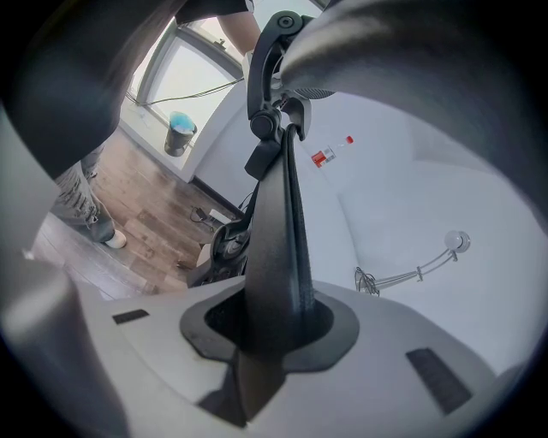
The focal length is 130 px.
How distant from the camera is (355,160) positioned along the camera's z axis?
73.2 cm

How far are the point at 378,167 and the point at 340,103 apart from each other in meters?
0.505

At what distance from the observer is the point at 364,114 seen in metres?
0.528

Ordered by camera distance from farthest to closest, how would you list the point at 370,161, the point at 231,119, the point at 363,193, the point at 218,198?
1. the point at 218,198
2. the point at 363,193
3. the point at 370,161
4. the point at 231,119

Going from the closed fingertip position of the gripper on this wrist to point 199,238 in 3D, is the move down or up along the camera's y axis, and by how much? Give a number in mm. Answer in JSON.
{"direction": "down", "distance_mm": 122}

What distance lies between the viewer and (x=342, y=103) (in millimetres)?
513

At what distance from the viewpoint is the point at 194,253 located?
2.794ft

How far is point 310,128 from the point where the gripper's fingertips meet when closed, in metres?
0.800

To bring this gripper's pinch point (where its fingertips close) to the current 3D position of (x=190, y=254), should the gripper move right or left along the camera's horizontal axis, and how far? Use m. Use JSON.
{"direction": "left", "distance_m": 0.607}

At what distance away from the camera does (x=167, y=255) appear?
0.702 metres

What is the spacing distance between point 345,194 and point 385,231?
386mm

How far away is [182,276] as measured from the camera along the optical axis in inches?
28.65

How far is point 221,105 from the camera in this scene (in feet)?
1.853

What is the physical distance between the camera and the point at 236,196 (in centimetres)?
110.8

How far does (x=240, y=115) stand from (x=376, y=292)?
109.3 centimetres

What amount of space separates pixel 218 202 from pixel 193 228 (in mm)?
369

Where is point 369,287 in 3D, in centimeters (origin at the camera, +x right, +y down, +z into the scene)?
(37.9, 28.7, 40.8)

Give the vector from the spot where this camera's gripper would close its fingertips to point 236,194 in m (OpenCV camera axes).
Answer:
(-0.324, -0.242, 0.989)

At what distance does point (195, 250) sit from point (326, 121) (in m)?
1.218

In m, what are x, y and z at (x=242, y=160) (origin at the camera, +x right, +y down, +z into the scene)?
(-0.223, -0.391, 0.849)

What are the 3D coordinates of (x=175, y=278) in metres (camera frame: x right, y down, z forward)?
(-0.658, 0.417, 0.689)

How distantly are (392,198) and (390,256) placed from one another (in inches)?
14.52

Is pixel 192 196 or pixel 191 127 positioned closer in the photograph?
pixel 191 127

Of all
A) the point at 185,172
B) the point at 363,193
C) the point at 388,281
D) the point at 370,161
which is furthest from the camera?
the point at 185,172

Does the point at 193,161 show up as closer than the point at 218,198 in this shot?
Yes

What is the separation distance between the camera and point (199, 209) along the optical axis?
102.0 cm

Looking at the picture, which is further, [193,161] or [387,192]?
[193,161]
